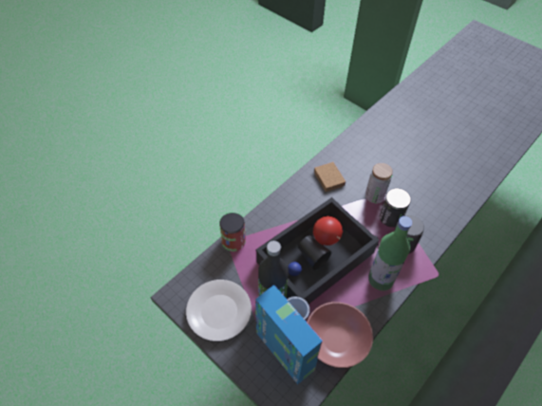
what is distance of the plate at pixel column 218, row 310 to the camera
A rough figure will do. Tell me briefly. Its depth is about 1.3 m.
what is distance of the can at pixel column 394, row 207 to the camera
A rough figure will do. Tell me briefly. Its depth is about 1.4 m.
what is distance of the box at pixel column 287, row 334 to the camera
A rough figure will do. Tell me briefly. Its depth is about 1.1 m.
